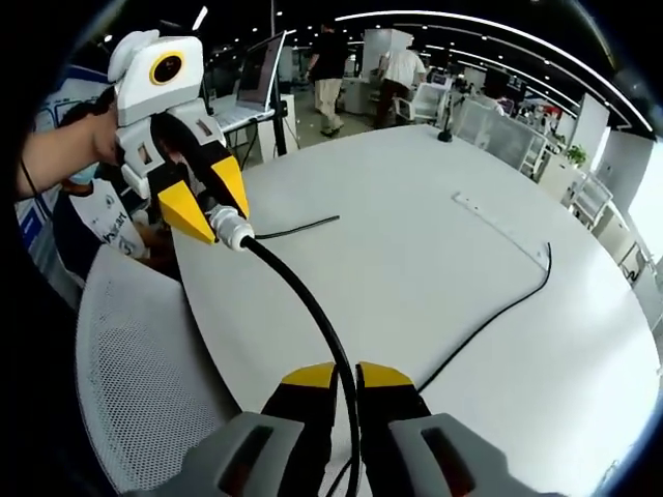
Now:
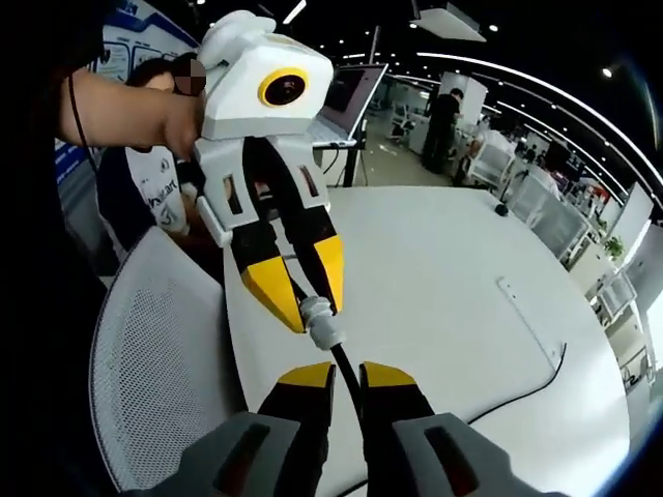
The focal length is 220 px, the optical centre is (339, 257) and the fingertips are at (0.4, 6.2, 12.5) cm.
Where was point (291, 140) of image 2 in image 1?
[186, 106]
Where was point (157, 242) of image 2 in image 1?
[110, 258]
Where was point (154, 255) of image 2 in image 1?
[110, 270]
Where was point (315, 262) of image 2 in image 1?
[215, 180]
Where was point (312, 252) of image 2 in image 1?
[211, 172]
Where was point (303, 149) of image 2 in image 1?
[196, 109]
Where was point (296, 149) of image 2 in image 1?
[191, 111]
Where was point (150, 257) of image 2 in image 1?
[106, 272]
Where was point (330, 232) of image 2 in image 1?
[226, 155]
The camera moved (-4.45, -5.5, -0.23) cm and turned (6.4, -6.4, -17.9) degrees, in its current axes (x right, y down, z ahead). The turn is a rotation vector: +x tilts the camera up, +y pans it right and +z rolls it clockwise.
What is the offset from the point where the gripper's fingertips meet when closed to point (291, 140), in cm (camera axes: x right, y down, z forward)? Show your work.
In image 1: (186, 106)
Lens distortion: too large to triangulate
Depth by eye ≈ 14.1 cm
Right of the camera ≈ -3.5 cm
Down from the camera ≈ -8.5 cm
Offset = (right, down, depth) − fingertips = (-3.5, -8.5, 14.1) − (0.4, 6.2, 12.5) = (-3.9, -14.7, 1.6) cm
Is that point where the fingertips would close? no
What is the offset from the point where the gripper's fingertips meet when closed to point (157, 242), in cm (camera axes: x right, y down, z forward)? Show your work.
In image 1: (110, 258)
Lens distortion: too large to triangulate
Depth by eye ≈ 21.3 cm
Right of the camera ≈ -23.6 cm
Down from the camera ≈ -1.9 cm
Offset = (right, down, depth) − fingertips = (-23.6, -1.9, 21.3) − (0.4, 6.2, 12.5) = (-24.0, -8.1, 8.8) cm
Is that point where the fingertips would close? no
